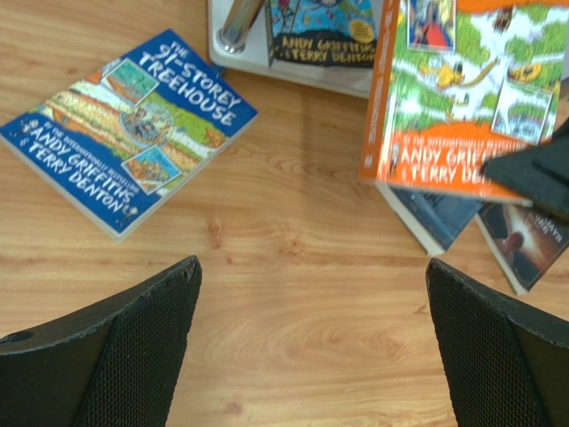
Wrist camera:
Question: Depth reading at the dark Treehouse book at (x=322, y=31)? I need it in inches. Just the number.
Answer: 15.3

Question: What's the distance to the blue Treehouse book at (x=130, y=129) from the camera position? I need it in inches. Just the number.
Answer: 14.7

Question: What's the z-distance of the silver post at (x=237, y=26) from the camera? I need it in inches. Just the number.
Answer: 14.6

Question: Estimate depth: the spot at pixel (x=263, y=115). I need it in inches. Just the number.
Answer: 18.5

